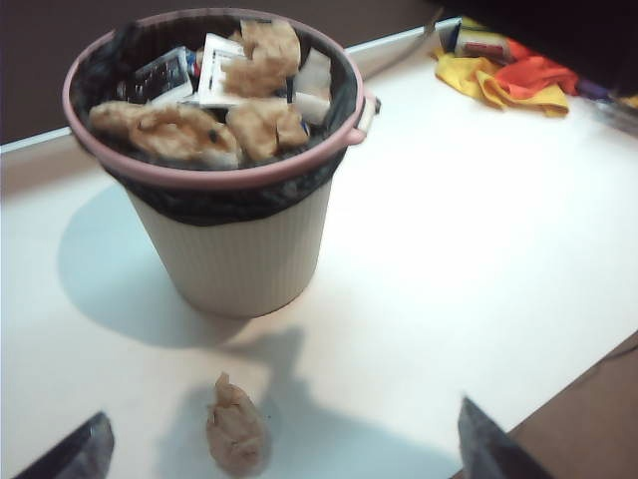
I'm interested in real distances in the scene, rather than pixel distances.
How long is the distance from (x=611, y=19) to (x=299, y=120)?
265 millimetres

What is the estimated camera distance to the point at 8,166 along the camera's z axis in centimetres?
67.8

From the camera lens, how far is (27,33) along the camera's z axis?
0.58m

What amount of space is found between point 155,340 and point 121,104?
287mm

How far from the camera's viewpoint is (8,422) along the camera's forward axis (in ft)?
1.49

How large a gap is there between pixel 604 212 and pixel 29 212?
0.83 m

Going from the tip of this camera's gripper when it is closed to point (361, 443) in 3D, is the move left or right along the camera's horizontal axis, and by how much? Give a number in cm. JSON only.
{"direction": "right", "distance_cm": 4.4}

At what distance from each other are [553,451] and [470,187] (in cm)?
86.7

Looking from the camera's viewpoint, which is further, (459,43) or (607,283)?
(459,43)

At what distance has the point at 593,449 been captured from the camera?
46.52 inches

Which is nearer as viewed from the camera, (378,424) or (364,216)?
(378,424)

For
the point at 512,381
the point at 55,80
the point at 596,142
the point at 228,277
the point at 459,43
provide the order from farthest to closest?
the point at 459,43 → the point at 596,142 → the point at 55,80 → the point at 512,381 → the point at 228,277

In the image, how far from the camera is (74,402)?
0.47 metres

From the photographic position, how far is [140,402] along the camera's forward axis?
0.47 m

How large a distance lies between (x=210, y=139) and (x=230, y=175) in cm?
6.3

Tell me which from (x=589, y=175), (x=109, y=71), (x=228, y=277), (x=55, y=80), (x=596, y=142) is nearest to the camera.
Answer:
(x=109, y=71)

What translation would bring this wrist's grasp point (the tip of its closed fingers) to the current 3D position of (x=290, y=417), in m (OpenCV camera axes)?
(-0.029, 0.147, 0.380)

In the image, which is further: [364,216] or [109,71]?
[364,216]

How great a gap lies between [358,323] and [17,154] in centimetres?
58.2

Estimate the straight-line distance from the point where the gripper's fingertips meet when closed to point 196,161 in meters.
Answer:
0.29

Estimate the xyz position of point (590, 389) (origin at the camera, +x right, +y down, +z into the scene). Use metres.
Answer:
(0.745, 0.422, 1.288)

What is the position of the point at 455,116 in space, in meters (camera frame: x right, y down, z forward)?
(0.231, -0.226, 0.823)

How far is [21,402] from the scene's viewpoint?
18.40 inches

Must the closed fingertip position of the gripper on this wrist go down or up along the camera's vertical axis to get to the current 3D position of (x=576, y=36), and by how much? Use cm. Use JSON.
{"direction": "up", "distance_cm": 9.4}

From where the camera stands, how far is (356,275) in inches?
23.29

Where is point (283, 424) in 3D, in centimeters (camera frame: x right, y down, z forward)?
(-4.5, 19.0, 47.0)

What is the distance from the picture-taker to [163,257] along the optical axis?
0.49 metres
